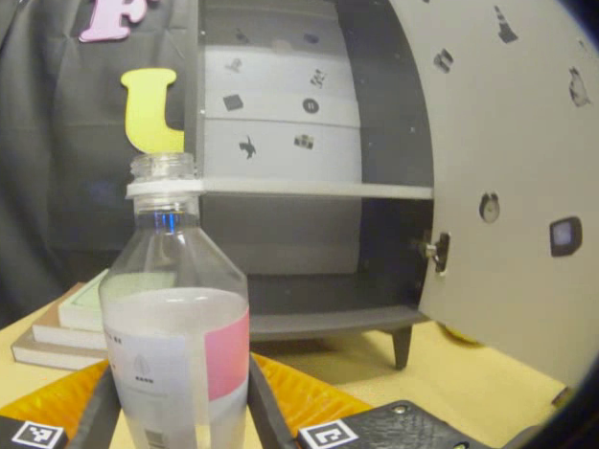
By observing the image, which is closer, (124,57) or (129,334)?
(129,334)

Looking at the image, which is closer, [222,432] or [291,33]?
[222,432]

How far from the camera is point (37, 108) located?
636 mm

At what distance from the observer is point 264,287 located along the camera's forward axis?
56.8 centimetres

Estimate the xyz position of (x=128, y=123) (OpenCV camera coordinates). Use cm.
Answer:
(-48.5, -34.5, 75.4)

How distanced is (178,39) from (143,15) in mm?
212

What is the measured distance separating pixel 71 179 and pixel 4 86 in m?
0.51

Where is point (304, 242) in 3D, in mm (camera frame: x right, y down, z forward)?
(12, 47, 710)

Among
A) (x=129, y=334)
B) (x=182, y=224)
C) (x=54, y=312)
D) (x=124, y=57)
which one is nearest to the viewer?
(x=129, y=334)

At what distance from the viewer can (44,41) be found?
626 millimetres

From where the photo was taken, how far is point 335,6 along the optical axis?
72.9 cm

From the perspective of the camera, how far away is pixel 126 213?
0.78 m

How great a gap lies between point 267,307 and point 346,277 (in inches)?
10.21

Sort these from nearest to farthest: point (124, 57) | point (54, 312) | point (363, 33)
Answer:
point (54, 312), point (363, 33), point (124, 57)

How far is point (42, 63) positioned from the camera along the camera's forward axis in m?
0.64

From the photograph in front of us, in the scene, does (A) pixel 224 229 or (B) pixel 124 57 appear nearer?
(A) pixel 224 229

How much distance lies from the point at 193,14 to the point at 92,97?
2.066 ft

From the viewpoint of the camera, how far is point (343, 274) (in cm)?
69.8

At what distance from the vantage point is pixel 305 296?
0.54m

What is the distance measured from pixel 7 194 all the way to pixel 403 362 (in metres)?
1.17

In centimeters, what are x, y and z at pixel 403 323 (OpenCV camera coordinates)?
(17.5, 16.8, 44.0)

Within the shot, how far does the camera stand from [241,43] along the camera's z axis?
669 mm

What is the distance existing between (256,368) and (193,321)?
54mm
